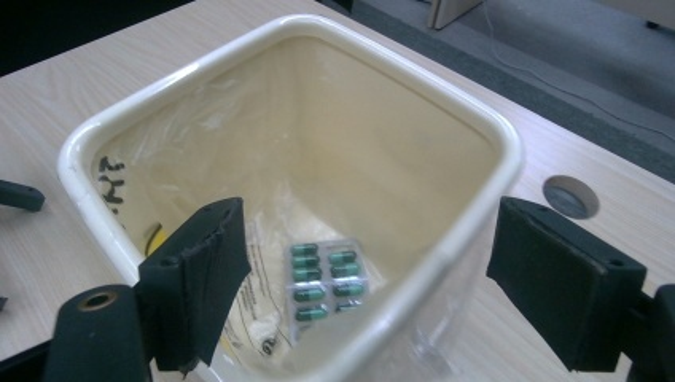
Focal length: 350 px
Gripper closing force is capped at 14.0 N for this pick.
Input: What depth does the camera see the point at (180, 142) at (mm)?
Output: 192 millimeters.
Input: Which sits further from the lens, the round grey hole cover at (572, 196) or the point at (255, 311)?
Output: The round grey hole cover.
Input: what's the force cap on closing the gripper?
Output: 14.0 N
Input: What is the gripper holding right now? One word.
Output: Nothing
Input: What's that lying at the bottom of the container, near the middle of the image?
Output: It's a blister pack of green capsules.
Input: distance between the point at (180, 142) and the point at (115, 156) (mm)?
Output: 35 millimeters.
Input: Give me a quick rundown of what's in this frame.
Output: A wrist-camera view looks down into a cream plastic bin on a light wood-grain desk, with a few items in the bottom of the bin and dark gripper fingers at the edges.
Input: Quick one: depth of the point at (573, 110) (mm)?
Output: 1330 millimeters.
